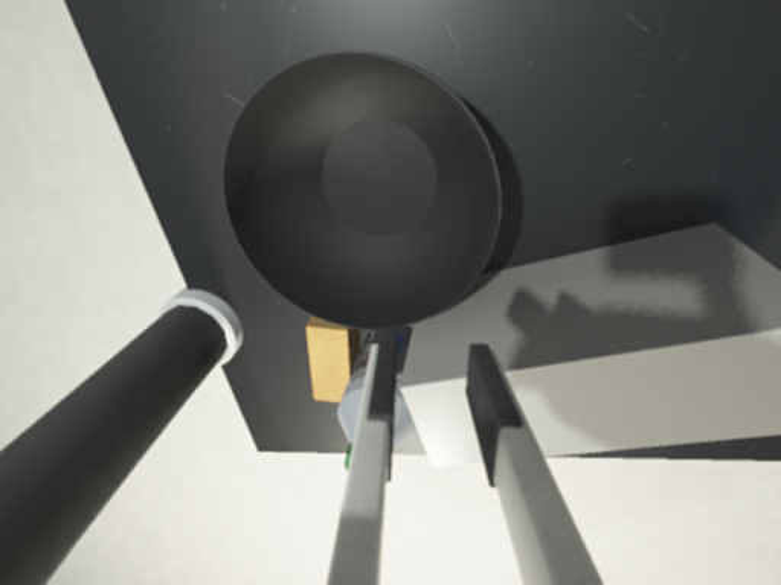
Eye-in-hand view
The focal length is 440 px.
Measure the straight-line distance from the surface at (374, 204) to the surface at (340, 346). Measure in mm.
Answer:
about 134 millimeters
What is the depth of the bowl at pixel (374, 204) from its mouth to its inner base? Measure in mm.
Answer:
about 82 millimeters
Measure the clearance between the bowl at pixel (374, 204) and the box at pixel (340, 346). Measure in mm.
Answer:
about 32 millimeters
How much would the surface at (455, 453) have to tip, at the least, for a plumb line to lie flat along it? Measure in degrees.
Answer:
about 90 deg
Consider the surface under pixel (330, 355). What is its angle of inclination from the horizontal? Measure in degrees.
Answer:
about 0 deg
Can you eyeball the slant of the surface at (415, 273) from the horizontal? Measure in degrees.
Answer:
about 51 deg
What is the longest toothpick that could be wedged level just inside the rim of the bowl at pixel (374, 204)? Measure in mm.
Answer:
about 196 millimeters
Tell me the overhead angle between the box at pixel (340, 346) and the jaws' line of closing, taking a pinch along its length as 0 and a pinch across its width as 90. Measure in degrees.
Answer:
about 89 deg
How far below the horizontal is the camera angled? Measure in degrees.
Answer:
about 59 deg
